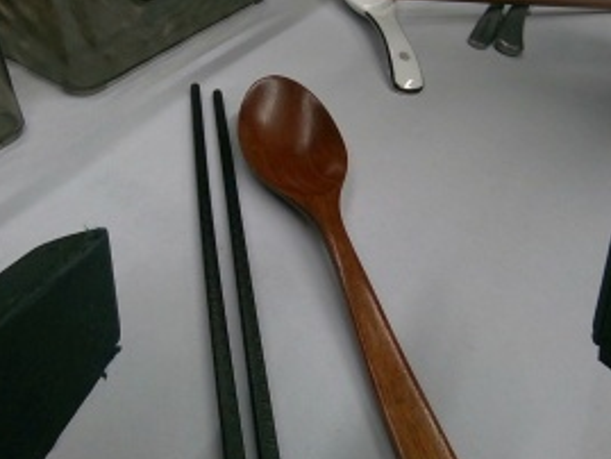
Tell me which of the white spoon seen at column 371, row 1 and pixel column 482, row 232 is more distant from the lens.
Options: pixel column 482, row 232 | the white spoon seen at column 371, row 1
Answer:
the white spoon seen at column 371, row 1
So which is further, pixel column 237, row 1 or pixel column 244, row 178?
Options: pixel column 237, row 1 | pixel column 244, row 178
Answer:
pixel column 237, row 1
quick q: pixel column 296, row 157 under 6 inches from the cam?
Options: No | Yes
Answer:
No
Say the depth of the wooden spoon seen at column 330, row 214.
Options: 2.1 inches | 6.8 inches | 12.2 inches | 3.8 inches
Answer:
6.8 inches
